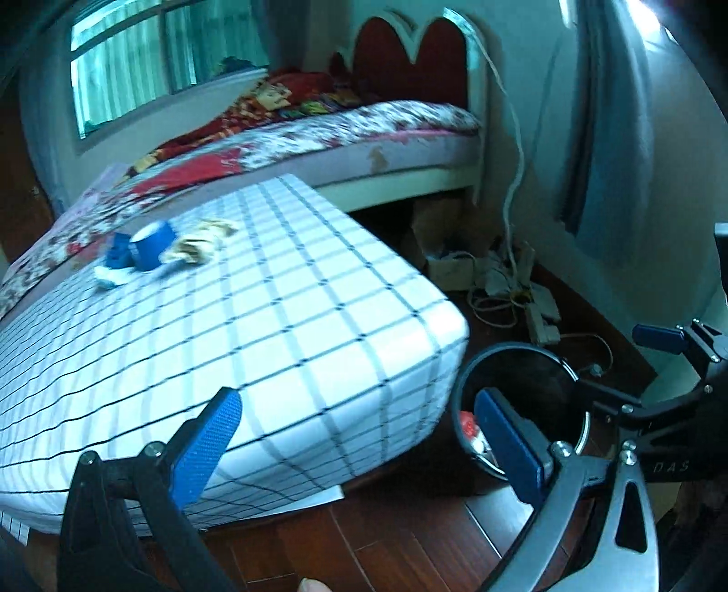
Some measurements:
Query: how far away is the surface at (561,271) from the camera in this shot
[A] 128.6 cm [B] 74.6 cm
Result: B
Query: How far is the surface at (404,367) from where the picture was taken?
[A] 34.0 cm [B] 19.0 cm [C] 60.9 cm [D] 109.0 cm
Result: B
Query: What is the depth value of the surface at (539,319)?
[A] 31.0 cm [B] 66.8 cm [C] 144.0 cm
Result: B
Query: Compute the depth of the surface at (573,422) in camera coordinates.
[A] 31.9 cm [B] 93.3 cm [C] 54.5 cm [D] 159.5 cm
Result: A
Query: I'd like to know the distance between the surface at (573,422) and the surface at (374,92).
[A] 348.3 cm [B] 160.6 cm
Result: B
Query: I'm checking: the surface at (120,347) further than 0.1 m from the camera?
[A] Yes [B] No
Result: A
